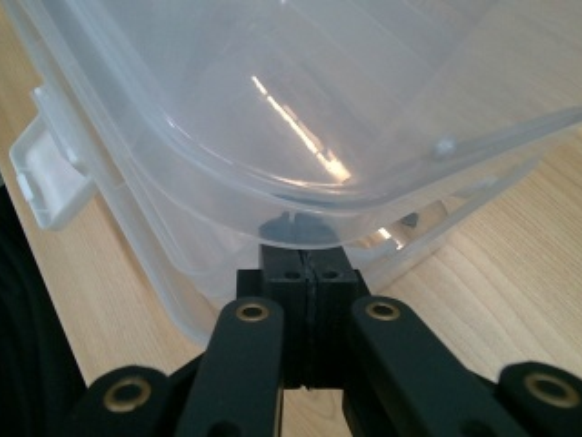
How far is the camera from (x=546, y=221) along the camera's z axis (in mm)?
276

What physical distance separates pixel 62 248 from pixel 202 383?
27.3cm

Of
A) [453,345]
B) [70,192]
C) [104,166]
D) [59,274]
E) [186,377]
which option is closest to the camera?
[186,377]

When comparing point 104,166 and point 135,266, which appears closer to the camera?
point 104,166

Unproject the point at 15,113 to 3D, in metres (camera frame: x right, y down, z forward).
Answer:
(-0.246, -0.093, 0.332)

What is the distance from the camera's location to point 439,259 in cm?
26.7

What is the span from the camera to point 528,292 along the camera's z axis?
25.7 centimetres

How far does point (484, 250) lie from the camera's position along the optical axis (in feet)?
0.881

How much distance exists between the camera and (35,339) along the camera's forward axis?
0.257 meters

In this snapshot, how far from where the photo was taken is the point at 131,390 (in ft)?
0.176

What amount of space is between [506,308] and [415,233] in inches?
2.72

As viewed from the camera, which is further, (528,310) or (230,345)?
(528,310)

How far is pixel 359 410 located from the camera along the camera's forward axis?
0.229 ft

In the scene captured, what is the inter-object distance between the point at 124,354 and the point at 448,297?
208 millimetres

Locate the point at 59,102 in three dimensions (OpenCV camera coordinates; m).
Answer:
(-0.125, -0.062, 0.203)

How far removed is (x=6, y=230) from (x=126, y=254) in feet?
0.380

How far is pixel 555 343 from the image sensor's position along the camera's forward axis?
0.244 meters
